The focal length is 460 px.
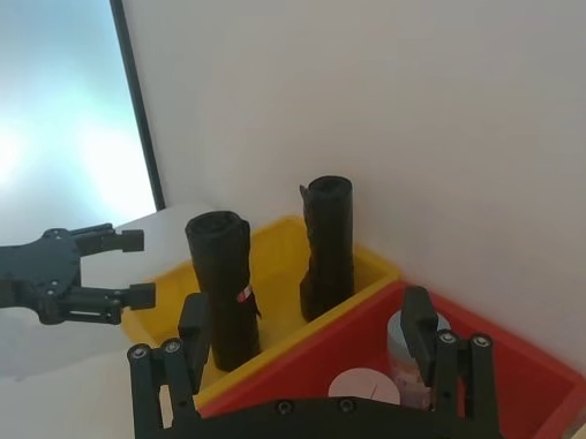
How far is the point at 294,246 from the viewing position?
0.57m

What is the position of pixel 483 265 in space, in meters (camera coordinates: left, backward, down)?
(-0.161, -0.383, 0.039)

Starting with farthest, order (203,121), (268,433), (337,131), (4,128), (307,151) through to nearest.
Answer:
(4,128), (203,121), (307,151), (337,131), (268,433)

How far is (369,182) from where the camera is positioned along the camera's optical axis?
45.6 centimetres

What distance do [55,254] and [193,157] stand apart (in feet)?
1.55

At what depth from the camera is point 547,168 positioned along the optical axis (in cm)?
31.1

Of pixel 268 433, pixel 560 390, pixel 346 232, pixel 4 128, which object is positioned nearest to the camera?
pixel 268 433

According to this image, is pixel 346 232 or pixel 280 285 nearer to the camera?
pixel 346 232

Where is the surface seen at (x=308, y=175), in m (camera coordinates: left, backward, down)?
(-0.018, -0.531, -0.051)

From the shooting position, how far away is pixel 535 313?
0.36m

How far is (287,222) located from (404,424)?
45.8 cm

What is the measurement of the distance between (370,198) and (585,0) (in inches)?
9.66

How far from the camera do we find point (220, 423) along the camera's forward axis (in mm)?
111

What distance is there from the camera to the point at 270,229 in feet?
1.81

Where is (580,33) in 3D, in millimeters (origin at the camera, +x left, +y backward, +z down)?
(-171, -269, -111)

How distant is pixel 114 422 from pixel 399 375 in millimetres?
254

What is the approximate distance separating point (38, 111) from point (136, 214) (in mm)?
281

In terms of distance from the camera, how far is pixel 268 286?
1.805 ft

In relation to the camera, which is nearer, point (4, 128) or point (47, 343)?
point (47, 343)

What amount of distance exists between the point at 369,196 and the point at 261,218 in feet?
0.77

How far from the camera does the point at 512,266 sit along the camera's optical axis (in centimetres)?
36.1

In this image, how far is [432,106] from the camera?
367mm

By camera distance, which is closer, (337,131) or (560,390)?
(560,390)
